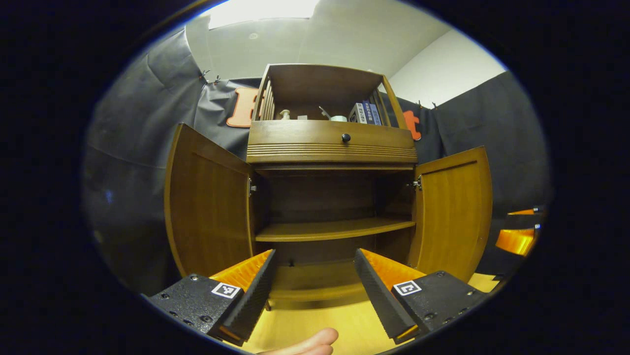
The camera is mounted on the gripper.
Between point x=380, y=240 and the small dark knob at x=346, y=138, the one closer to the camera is the small dark knob at x=346, y=138.
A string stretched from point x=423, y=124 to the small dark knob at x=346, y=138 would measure 984 millimeters.
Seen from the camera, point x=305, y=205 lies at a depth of 742 millimeters.
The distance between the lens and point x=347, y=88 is 700 millimeters.
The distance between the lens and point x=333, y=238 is 413 millimeters.
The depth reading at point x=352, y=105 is 825 millimeters.
